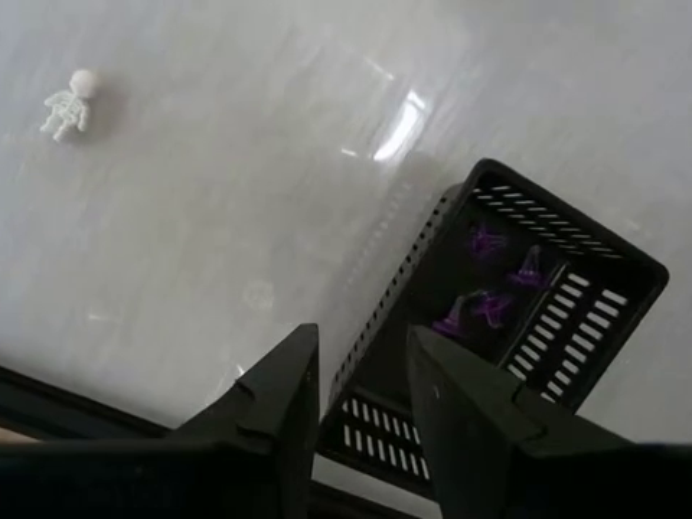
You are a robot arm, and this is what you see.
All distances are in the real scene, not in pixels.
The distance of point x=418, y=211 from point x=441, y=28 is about 9.1 centimeters.
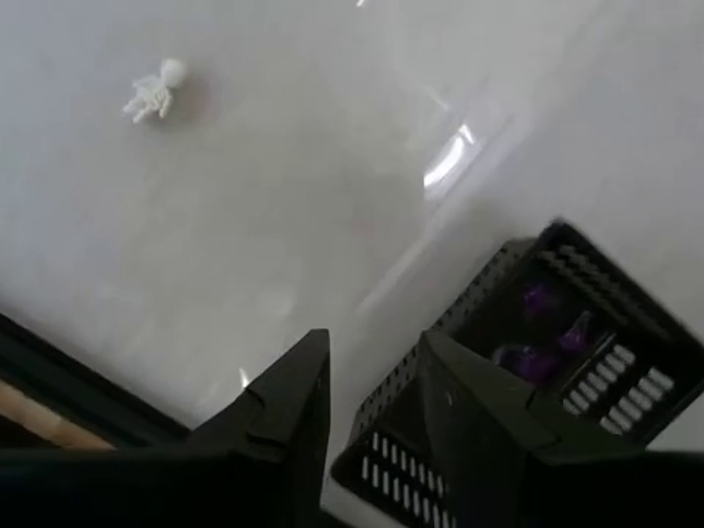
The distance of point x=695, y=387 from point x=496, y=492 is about 20.7 centimeters.
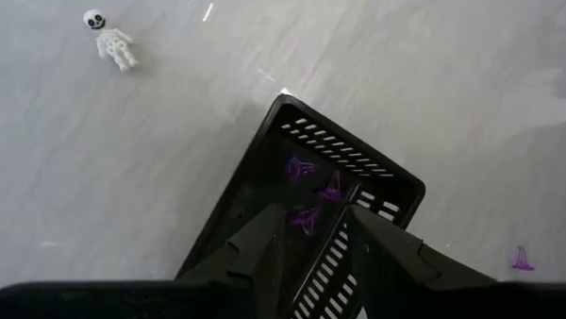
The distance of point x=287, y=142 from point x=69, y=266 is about 16.1 centimeters.
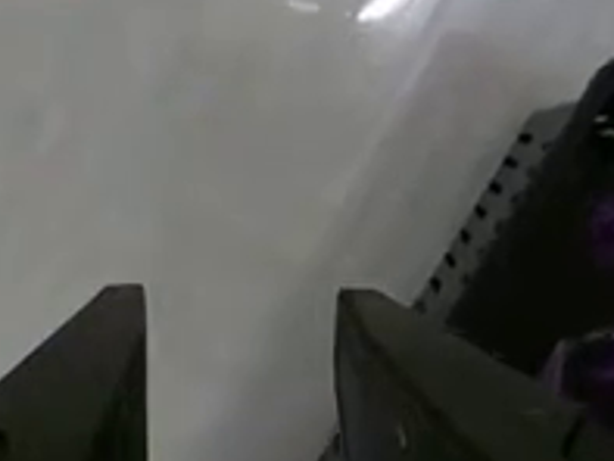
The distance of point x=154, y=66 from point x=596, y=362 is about 13.9 centimeters.
